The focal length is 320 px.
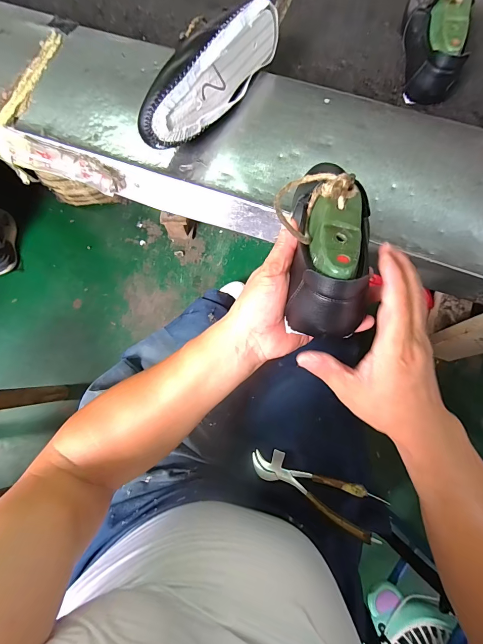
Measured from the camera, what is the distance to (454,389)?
1.091m

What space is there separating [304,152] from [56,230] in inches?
44.16

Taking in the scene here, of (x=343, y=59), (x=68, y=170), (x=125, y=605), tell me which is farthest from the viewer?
(x=343, y=59)

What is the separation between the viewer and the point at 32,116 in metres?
0.492

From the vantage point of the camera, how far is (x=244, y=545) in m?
0.345

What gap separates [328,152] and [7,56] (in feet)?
1.884

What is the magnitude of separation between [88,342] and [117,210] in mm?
526

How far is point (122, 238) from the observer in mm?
1207

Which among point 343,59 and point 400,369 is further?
point 343,59

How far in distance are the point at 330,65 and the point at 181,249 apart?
76.4 centimetres

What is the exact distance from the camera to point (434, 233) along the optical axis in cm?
40.6

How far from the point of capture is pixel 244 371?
311 millimetres

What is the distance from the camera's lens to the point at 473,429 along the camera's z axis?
3.290 feet

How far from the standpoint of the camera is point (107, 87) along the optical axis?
498 mm

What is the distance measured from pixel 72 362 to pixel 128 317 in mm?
255

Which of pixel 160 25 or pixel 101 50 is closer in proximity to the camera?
pixel 101 50

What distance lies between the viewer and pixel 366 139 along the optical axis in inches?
17.56

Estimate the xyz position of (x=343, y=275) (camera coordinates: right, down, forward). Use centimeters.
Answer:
(7.5, -3.5, 23.6)

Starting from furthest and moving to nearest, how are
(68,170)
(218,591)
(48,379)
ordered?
(48,379), (68,170), (218,591)

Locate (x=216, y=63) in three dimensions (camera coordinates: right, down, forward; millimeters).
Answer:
(-31, -324, 400)

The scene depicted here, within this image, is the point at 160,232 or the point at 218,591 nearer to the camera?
the point at 218,591

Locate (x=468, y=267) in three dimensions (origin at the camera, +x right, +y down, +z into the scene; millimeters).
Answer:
(278, -67, 390)

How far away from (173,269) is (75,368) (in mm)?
490
